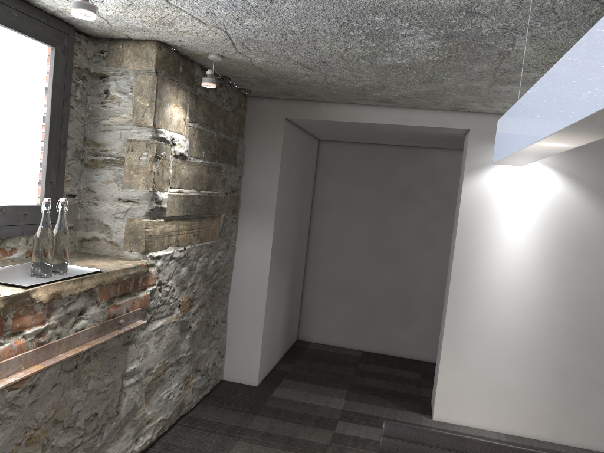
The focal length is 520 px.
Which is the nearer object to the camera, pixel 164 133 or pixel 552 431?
pixel 164 133

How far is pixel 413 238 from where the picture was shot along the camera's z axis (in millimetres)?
4985

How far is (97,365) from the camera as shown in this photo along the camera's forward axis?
7.57 feet

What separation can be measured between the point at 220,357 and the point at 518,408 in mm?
2118

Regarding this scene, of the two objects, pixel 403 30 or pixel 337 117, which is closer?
pixel 403 30

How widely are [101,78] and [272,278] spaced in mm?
1953

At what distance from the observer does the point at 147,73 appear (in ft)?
8.33

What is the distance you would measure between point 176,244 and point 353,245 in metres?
2.49

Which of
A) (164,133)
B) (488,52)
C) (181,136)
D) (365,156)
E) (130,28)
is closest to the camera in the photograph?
(488,52)

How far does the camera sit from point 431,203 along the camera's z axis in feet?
16.2

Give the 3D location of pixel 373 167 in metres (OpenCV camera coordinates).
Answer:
(0.68, -0.57, 5.03)

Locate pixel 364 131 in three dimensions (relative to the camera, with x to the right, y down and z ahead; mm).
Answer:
(500, -760, 4200)

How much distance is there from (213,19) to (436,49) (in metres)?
0.93

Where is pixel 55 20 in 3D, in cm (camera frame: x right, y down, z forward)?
(-109, -91, 231)

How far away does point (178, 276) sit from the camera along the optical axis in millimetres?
3004

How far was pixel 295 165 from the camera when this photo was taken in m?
4.29

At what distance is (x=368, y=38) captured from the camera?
2.13 m

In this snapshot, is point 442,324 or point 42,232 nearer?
point 42,232

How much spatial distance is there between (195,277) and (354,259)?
7.26ft

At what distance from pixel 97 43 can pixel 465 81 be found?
6.10ft

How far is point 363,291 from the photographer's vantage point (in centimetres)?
511

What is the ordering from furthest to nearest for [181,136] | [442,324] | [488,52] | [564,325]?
[442,324] → [564,325] → [181,136] → [488,52]

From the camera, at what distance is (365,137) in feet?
15.1
